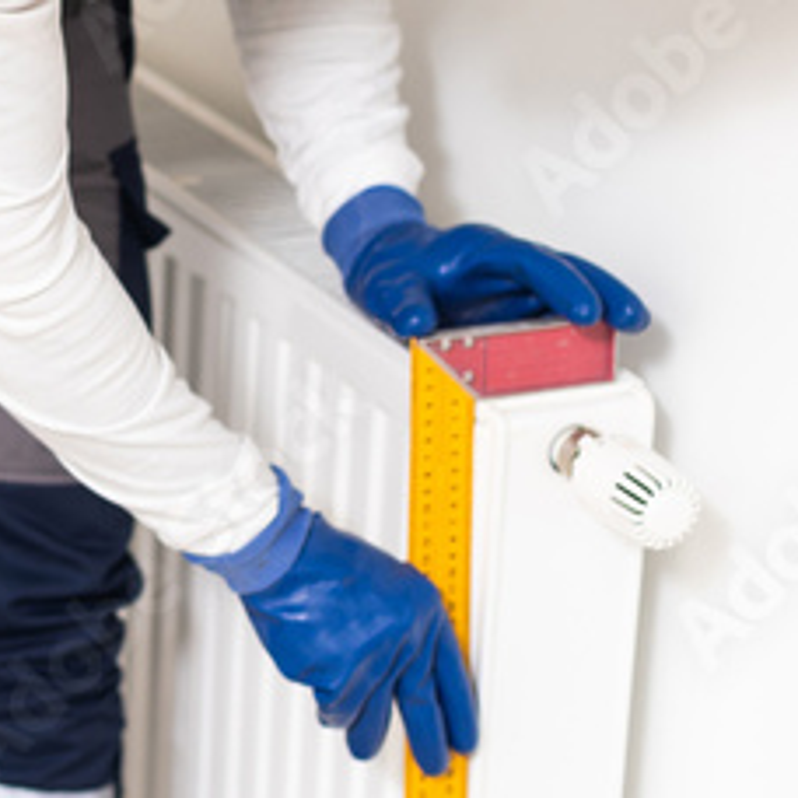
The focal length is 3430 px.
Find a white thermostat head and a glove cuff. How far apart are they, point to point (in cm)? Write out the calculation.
White thermostat head: pixel (628, 488), depth ~ 187.6 cm
Glove cuff: pixel (264, 544), depth ~ 198.6 cm
Offset in the image plane ~ 20.0 cm
Depth offset = 198.6 - 187.6 = 11.0 cm
Straight-line distance = sqrt(offset in the image plane**2 + depth offset**2) = sqrt(20.0**2 + 11.0**2) = 22.8 cm
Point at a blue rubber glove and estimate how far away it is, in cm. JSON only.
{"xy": [463, 271], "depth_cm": 199.3}
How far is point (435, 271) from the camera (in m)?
2.00
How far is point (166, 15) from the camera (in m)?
2.54
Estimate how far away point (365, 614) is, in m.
1.96
